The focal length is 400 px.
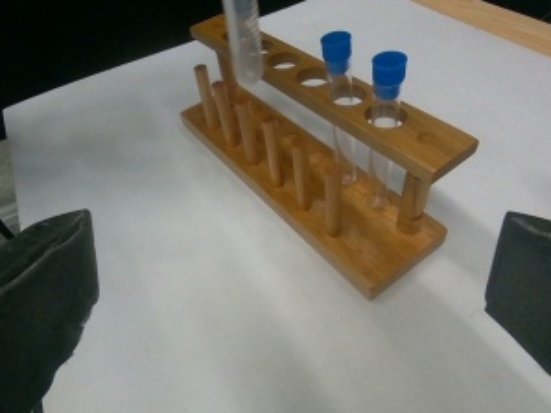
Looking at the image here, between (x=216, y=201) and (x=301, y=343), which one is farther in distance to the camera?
(x=216, y=201)

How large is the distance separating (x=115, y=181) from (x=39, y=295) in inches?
11.55

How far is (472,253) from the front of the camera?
262 millimetres

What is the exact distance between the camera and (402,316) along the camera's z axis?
238mm

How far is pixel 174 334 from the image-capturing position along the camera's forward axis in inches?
9.46

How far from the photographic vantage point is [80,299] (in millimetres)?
77

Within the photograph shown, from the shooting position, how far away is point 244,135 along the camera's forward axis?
0.962ft

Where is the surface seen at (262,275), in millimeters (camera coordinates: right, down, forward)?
(-9, 45, 263)

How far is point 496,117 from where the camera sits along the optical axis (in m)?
0.348

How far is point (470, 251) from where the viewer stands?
263mm

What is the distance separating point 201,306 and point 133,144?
19.2cm

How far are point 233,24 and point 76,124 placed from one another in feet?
0.916

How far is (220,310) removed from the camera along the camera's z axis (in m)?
0.249

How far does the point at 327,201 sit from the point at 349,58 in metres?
0.082

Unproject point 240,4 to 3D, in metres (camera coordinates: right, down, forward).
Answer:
(-0.017, -0.096, 0.188)

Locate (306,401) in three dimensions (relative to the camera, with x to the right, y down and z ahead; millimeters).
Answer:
(16, 101, 210)

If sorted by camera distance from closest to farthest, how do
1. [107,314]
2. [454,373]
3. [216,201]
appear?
1. [454,373]
2. [107,314]
3. [216,201]

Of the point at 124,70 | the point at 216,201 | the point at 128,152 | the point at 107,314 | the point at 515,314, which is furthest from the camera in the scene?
the point at 124,70

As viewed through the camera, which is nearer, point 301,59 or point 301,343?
point 301,343

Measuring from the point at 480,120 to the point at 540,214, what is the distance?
0.345 feet

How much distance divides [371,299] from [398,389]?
0.169 feet

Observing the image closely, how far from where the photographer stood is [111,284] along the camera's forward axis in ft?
0.880
